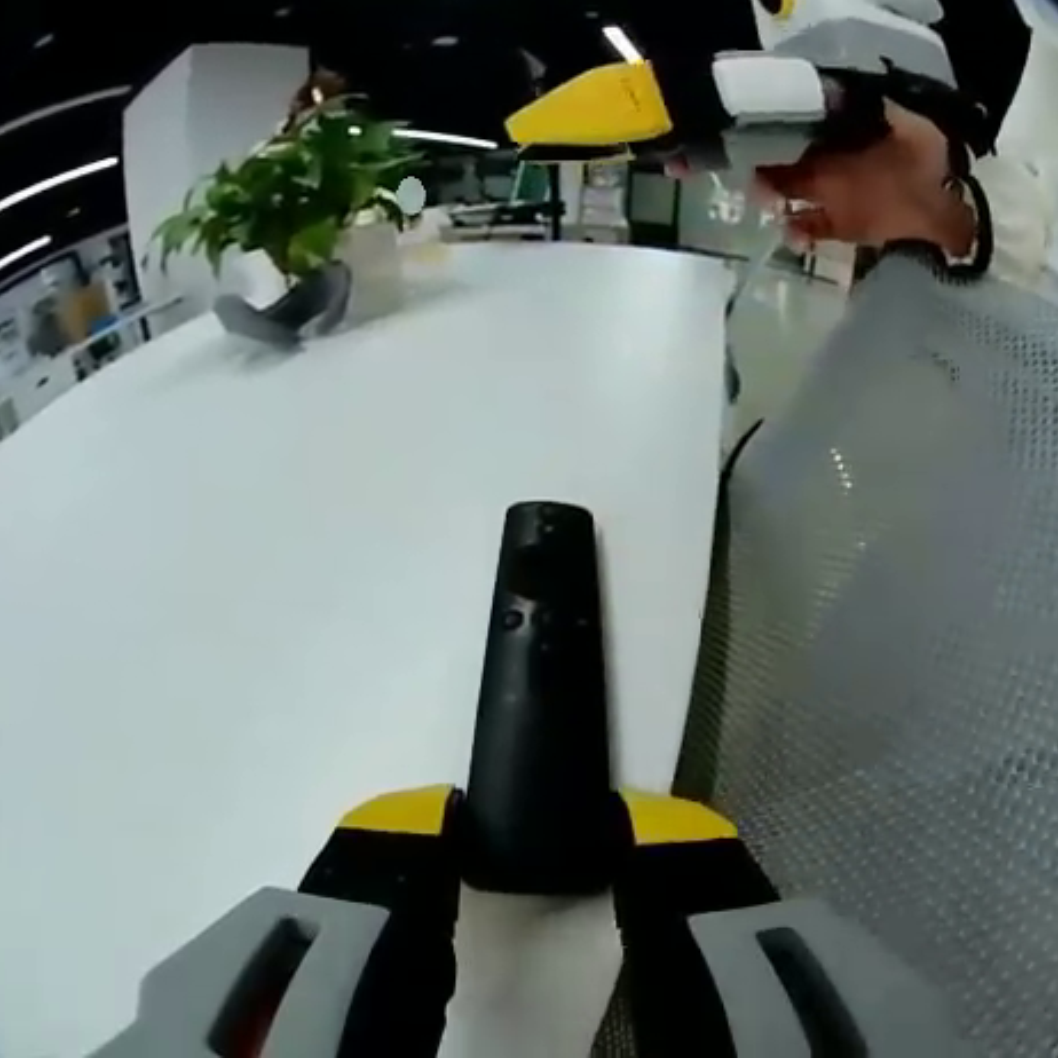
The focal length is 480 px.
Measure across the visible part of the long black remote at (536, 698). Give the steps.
Physical size: about 3.3 cm
Edge pixels: (482, 698), (605, 698)
Size in pixels = 605 - 482 = 123 px
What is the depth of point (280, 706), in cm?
14.0
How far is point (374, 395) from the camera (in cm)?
33.0
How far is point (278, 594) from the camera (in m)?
0.180
